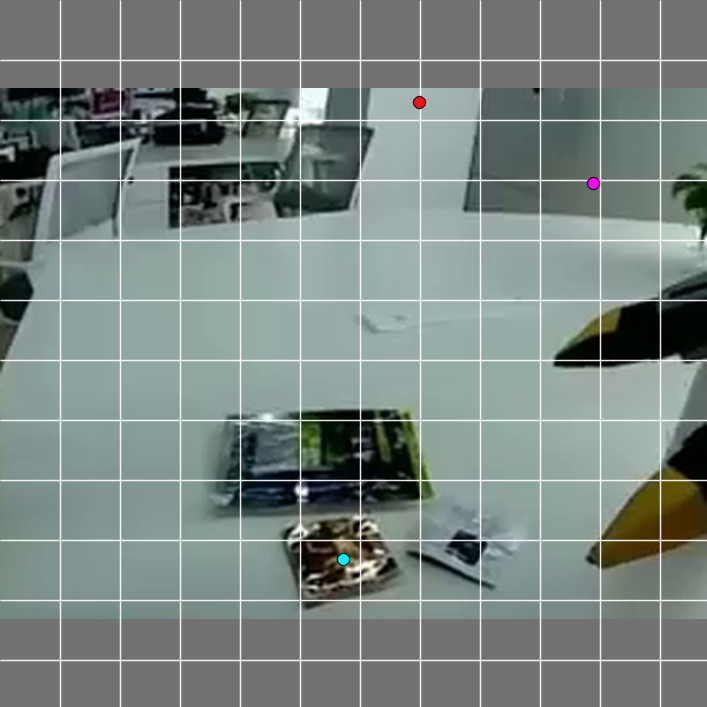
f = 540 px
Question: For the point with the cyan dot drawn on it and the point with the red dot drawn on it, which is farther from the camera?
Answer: Looks like the point with the red dot drawn on it.

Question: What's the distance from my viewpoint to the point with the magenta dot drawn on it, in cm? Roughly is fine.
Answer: 298 centimeters.

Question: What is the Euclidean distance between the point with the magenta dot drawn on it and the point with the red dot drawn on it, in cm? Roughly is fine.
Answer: My estimate is 119 centimeters.

